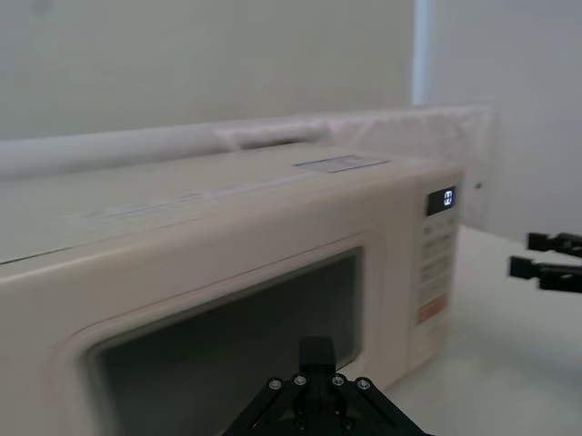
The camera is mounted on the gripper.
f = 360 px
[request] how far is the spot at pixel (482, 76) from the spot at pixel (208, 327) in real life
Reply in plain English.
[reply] Looks like 935 millimetres.
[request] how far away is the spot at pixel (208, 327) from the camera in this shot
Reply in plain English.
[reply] 249 millimetres from the camera.
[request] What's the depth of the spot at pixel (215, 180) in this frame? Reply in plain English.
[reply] About 349 millimetres from the camera.
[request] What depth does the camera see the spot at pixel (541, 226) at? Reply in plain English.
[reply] Approximately 879 millimetres.
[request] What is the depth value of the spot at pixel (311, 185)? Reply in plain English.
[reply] I'd say 310 millimetres.
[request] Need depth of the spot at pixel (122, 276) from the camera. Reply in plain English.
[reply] I'd say 197 millimetres.
